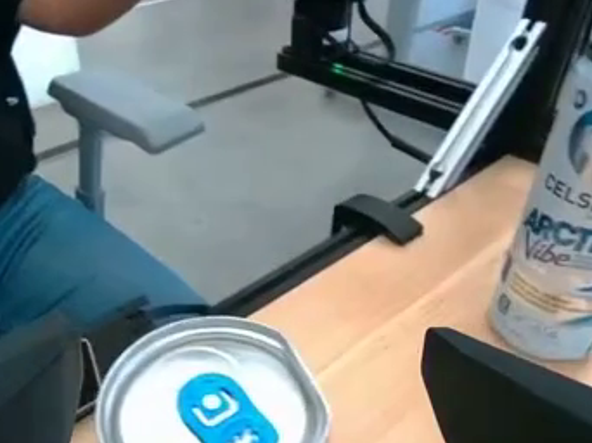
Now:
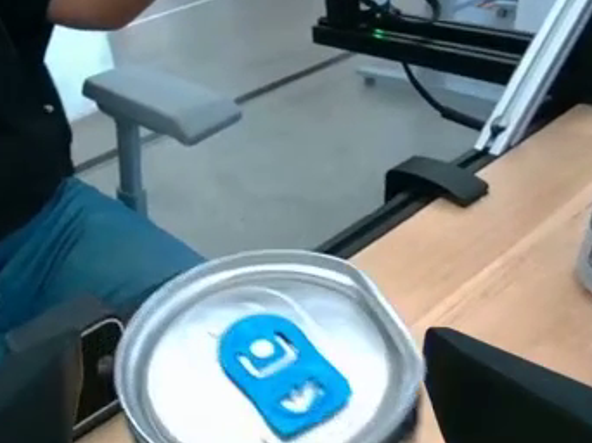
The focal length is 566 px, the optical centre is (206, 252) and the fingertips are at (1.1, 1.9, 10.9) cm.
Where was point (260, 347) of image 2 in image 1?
[210, 400]
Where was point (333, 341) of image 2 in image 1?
[265, 396]
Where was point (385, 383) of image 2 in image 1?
[302, 431]
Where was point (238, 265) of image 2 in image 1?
[193, 327]
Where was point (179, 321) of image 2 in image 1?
[145, 371]
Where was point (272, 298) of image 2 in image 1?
[220, 359]
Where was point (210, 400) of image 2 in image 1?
[172, 441]
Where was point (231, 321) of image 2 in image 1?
[187, 377]
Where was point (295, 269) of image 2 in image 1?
[238, 332]
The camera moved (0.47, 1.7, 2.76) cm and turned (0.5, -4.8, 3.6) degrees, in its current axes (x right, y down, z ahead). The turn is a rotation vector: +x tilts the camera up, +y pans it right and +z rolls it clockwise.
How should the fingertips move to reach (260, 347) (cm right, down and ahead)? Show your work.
Same point in image 1: (210, 400)
Lens distortion: small
Corrected for the turn = (210, 400) rotated by (-0.5, 4.8, -3.6) degrees = (267, 404)
Disparity in y = 404 − 347 = 57 px
Pixels from centre = 404 − 252 = 152 px
Depth = (focal length × move down − pixels from centre × move ahead) ÷ disparity = (566 × 1.7 − 152 × 2.76) ÷ 57 = (962.2 − 419.52) ÷ 57 = 542.68 ÷ 57 = 9.5 cm
Right of the camera = (x − centre x) × depth ÷ focal length = (260 − 206) × 9.5 ÷ 566 = 0.9 cm
Down from the camera = (y − centre y) × depth ÷ focal length = (347 − 252) × 9.5 ÷ 566 = 1.6 cm
Offset = (right, down, depth) − fingertips = (0.9, 1.6, 9.5) − (1.1, 1.9, 10.9) = (-0.2, -0.3, -1.4) cm
If I closed now, would that point be between the fingertips? yes
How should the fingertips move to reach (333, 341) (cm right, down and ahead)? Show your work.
Same point in image 1: (265, 396)
Lens distortion: small
Corrected for the turn = (265, 396) rotated by (-0.5, 4.8, -3.6) degrees = (323, 398)
Disparity in y = 398 − 341 = 57 px
Pixels from centre = 398 − 252 = 146 px
Depth = (focal length × move down − pixels from centre × move ahead) ÷ disparity = (566 × 1.7 − 146 × 2.76) ÷ 57 = (962.2 − 402.96) ÷ 57 = 559.24 ÷ 57 = 9.8 cm
Right of the camera = (x − centre x) × depth ÷ focal length = (333 − 206) × 9.8 ÷ 566 = 2.2 cm
Down from the camera = (y − centre y) × depth ÷ focal length = (341 − 252) × 9.8 ÷ 566 = 1.5 cm
Offset = (right, down, depth) − fingertips = (2.2, 1.5, 9.8) − (1.1, 1.9, 10.9) = (1.1, -0.4, -1.1) cm
If I closed now, would that point be between the fingertips? yes
